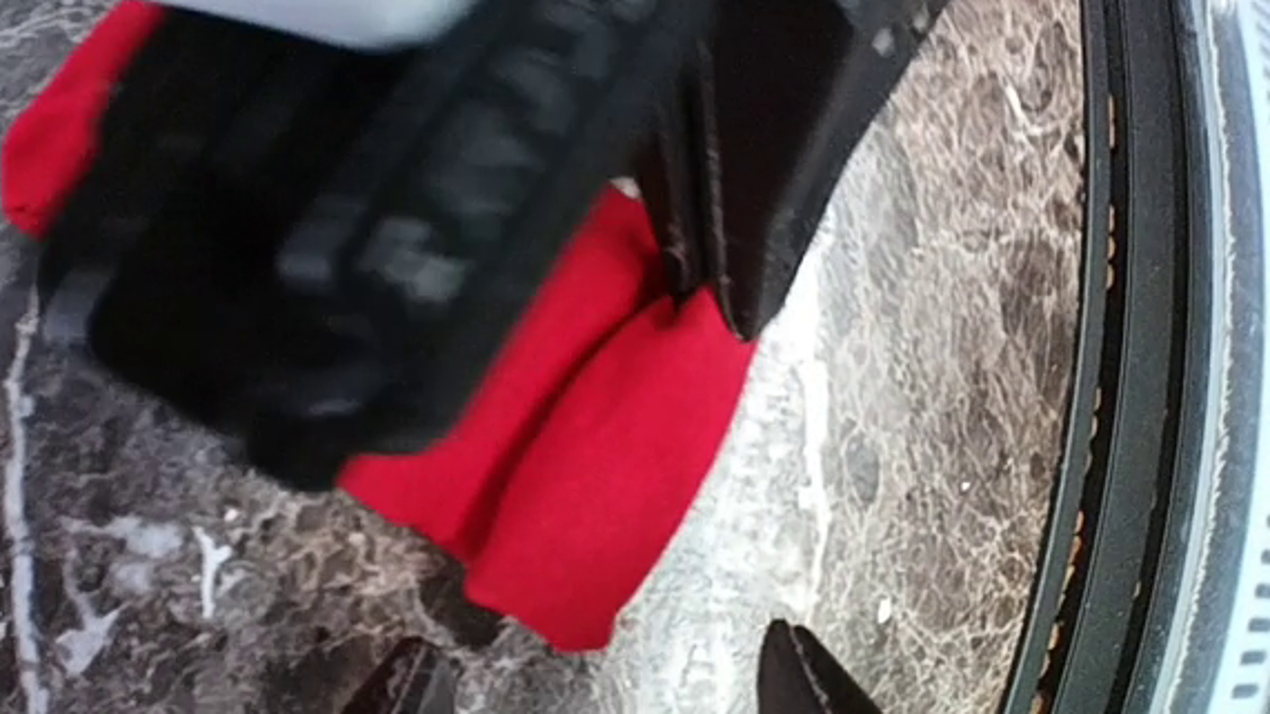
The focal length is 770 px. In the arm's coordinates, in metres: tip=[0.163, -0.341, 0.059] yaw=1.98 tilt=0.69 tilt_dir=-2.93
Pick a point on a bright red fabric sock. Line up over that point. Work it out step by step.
Bright red fabric sock: at (559, 488)
Going straight down, the gripper lands at: (575, 617)
Gap right in the picture ≈ -0.002 m
Gap up in the picture ≈ 0.023 m
Picture right, in the arm's axes = (cos(yaw), sin(yaw)) = (cos(1.98), sin(1.98)) = (-0.398, 0.917)
Picture up, in the arm's axes = (-sin(yaw), cos(yaw)) = (-0.917, -0.398)
Move = gap right × picture right + gap up × picture up = -0.002 × (-0.398, 0.917) + 0.023 × (-0.917, -0.398) = (-0.020, -0.011) m
Target = tip + move = (0.163, -0.341) + (-0.020, -0.011) = (0.143, -0.352) m
Length of the move = √((-0.020)² + (-0.011)²) = 0.023 m
Lined up before the move (within 0.02 m)? 0.023 ≥ 0.02, so no
